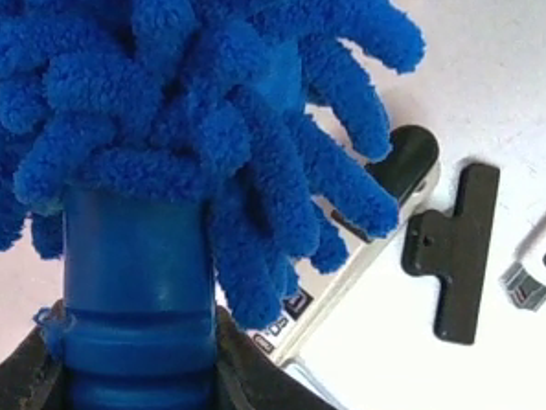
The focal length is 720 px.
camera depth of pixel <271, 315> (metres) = 0.110
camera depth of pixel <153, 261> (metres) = 0.106
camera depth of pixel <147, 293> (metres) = 0.106
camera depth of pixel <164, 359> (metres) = 0.106
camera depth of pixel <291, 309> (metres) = 0.388
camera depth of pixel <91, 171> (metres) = 0.101
